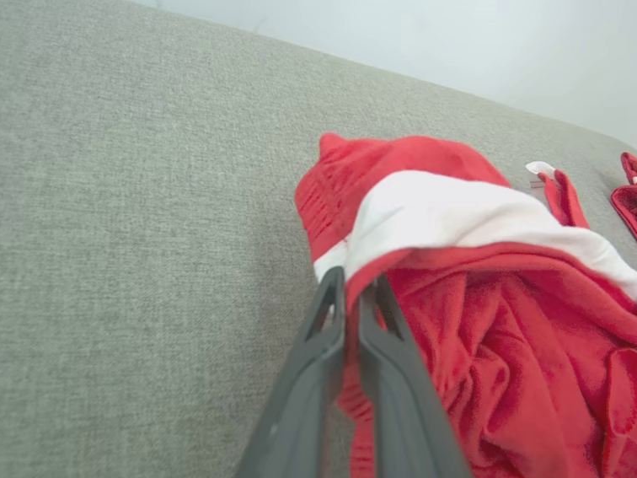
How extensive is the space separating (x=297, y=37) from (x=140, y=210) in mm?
402

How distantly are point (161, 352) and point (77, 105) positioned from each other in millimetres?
120

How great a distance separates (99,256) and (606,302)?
17.7 cm

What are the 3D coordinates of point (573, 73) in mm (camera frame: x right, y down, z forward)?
(402, -262, 617)

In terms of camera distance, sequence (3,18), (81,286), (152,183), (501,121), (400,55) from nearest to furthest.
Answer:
(81,286), (152,183), (3,18), (501,121), (400,55)

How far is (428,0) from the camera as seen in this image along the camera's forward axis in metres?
0.48

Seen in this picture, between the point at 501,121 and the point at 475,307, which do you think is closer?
the point at 475,307

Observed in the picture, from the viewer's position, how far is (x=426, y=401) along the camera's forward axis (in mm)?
65

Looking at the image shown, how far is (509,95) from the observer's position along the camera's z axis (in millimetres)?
626

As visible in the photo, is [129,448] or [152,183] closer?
[129,448]

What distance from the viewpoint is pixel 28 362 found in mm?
115

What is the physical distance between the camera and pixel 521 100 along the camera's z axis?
2.091 ft

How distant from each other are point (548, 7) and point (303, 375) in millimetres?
640

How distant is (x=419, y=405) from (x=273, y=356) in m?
0.08

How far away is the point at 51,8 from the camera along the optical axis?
231mm

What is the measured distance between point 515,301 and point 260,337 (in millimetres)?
87

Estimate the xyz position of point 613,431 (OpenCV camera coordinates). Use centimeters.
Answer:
(10.4, 6.8, 13.6)

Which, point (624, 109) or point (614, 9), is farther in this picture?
point (624, 109)

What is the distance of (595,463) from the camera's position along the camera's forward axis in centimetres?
14.1

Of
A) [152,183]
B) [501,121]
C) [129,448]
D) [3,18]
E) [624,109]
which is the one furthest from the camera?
[624,109]

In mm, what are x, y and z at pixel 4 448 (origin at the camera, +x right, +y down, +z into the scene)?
(-78, 52, 103)

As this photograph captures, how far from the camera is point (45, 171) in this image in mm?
154

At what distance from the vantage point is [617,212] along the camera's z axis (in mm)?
320
